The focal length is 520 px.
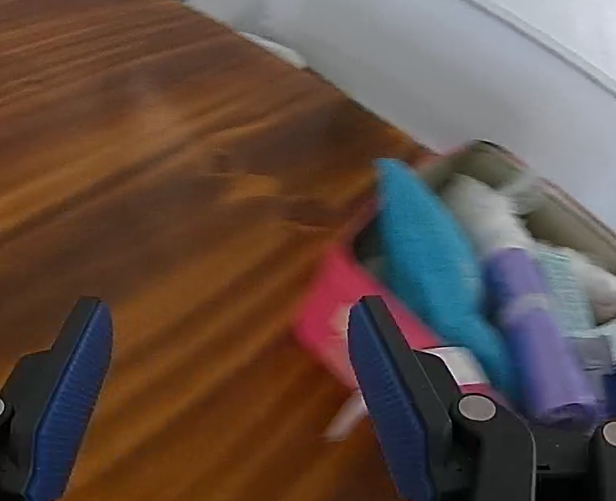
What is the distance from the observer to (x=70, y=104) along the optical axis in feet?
1.059

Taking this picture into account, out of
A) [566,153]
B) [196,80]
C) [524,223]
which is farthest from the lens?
[566,153]

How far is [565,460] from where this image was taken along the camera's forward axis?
0.074 metres

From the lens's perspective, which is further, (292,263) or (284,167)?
(284,167)

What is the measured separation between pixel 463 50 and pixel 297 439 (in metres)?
1.168

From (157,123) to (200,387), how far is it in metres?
0.195

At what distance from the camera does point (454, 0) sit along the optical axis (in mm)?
1114

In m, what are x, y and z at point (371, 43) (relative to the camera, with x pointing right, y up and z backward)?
(0.186, 0.557, -1.322)

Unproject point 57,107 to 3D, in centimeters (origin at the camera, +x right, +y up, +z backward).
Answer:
(-17.4, 9.7, -31.7)

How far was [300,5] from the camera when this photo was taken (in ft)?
4.622

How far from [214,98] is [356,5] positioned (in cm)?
108.7

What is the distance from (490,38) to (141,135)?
1.047 m

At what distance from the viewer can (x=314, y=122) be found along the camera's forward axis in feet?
1.279

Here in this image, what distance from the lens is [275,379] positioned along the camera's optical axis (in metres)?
0.238

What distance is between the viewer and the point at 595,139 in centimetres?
104.4

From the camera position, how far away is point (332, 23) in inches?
53.89

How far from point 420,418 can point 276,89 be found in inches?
14.36

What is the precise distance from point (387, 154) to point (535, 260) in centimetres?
15.6

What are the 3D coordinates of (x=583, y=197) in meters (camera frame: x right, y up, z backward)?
(0.679, 0.104, -1.126)

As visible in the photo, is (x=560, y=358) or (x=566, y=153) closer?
(x=560, y=358)

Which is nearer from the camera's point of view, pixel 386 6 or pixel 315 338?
pixel 315 338

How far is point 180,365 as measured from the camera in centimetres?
22.7

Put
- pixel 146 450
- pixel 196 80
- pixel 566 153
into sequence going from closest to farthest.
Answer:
pixel 146 450
pixel 196 80
pixel 566 153
